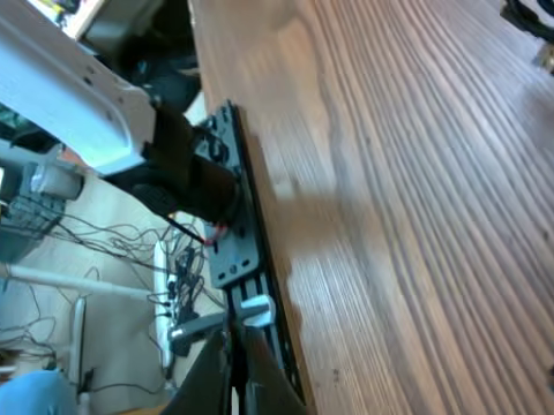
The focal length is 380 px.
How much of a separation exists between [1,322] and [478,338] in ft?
13.60

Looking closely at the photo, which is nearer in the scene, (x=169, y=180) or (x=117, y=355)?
(x=169, y=180)

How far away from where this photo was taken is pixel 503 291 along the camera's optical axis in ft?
0.83

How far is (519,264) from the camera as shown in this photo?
0.831 feet

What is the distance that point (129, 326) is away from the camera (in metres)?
2.03

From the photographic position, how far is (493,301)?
0.26 metres

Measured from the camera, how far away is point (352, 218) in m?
0.34

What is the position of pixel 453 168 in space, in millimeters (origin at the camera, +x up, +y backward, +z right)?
(29, -299, 132)

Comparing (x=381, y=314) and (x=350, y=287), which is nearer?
(x=381, y=314)

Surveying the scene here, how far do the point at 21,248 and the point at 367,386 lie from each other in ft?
13.49

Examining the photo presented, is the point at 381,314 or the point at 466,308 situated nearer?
the point at 466,308

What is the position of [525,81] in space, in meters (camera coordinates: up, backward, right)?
(0.090, -0.285, 0.176)

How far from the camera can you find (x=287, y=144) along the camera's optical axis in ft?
1.37

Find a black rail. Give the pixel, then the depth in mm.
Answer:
[240,247], 376 mm

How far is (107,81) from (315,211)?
21.4 cm

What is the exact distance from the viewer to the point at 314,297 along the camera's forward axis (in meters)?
0.34

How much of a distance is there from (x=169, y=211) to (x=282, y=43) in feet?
0.92

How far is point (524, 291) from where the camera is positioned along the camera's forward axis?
248mm
